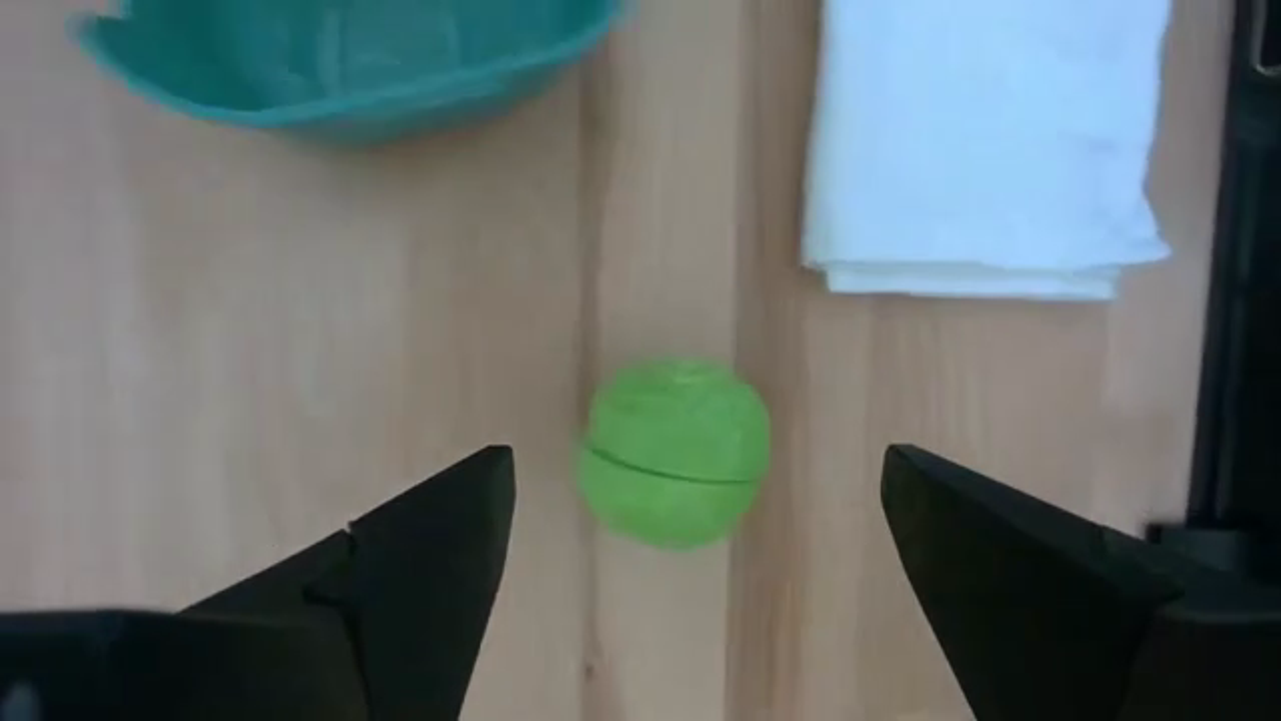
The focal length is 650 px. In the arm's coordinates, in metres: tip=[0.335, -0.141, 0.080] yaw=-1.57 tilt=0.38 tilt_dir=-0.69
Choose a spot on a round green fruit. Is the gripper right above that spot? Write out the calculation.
Round green fruit: at (673, 451)
Spot straight below the gripper: (640, 436)
Gap right in the image ≈ 0.008 m
Gap up in the image ≈ -0.003 m
Image right, in the arm's axes = (cos(yaw), sin(yaw)) = (cos(-1.57), sin(-1.57)) = (0.001, -1.000)
Image up, in the arm's axes = (-sin(yaw), cos(yaw)) = (1.000, 0.001)
Move = gap right × image right + gap up × image up = 0.008 × (0.001, -1.000) + (-0.003) × (1.000, 0.001) = (-0.003, -0.008) m
New position = tip + move = (0.335, -0.141) + (-0.003, -0.008) = (0.332, -0.149) m
Length of the move = √((-0.003)² + (-0.008)²) = 0.009 m
Lined up (within 0.02 m)? 0.009 < 0.02, so yes
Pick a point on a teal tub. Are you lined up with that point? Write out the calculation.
Teal tub: at (343, 73)
Spot straight below the gripper: (640, 436)
Gap right in the image ≈ -0.070 m
Gap up in the image ≈ 0.091 m
Image right, in the arm's axes = (cos(yaw), sin(yaw)) = (cos(-1.57), sin(-1.57)) = (0.001, -1.000)
Image up, in the arm's axes = (-sin(yaw), cos(yaw)) = (1.000, 0.001)
Move = gap right × image right + gap up × image up = -0.070 × (0.001, -1.000) + 0.091 × (1.000, 0.001) = (0.091, 0.070) m
New position = tip + move = (0.335, -0.141) + (0.091, 0.070) = (0.426, -0.071) m
Length of the move = √(0.091² + 0.070²) = 0.115 m
Lined up (within 0.02 m)? 0.115 ≥ 0.02, so no
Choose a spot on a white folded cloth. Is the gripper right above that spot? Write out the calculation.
White folded cloth: at (983, 139)
Spot straight below the gripper: (640, 436)
Gap right in the image ≈ 0.108 m
Gap up in the image ≈ 0.082 m
Image right, in the arm's axes = (cos(yaw), sin(yaw)) = (cos(-1.57), sin(-1.57)) = (0.001, -1.000)
Image up, in the arm's axes = (-sin(yaw), cos(yaw)) = (1.000, 0.001)
Move = gap right × image right + gap up × image up = 0.108 × (0.001, -1.000) + 0.082 × (1.000, 0.001) = (0.082, -0.108) m
New position = tip + move = (0.335, -0.141) + (0.082, -0.108) = (0.417, -0.249) m
Length of the move = √(0.082² + (-0.108)²) = 0.136 m
Lined up (within 0.02 m)? 0.136 ≥ 0.02, so no
